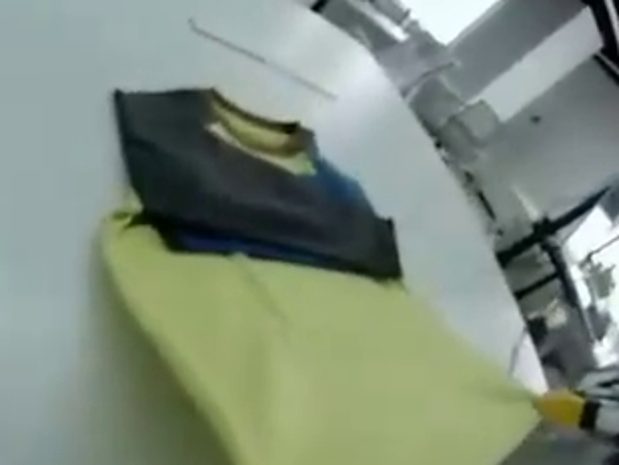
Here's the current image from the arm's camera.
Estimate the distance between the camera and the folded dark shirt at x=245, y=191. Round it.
It's about 35 cm away.
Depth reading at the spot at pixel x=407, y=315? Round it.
I'd estimate 39 cm.
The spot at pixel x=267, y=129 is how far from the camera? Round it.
About 44 cm from the camera.
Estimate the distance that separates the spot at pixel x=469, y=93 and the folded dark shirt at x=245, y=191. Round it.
roughly 451 cm
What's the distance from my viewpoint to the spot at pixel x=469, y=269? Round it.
Approximately 74 cm.
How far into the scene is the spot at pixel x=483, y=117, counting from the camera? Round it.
About 376 cm.
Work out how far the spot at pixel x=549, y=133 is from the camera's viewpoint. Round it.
The camera is 472 cm from the spot at pixel x=549, y=133.
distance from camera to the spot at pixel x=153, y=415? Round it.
The camera is 21 cm from the spot at pixel x=153, y=415.
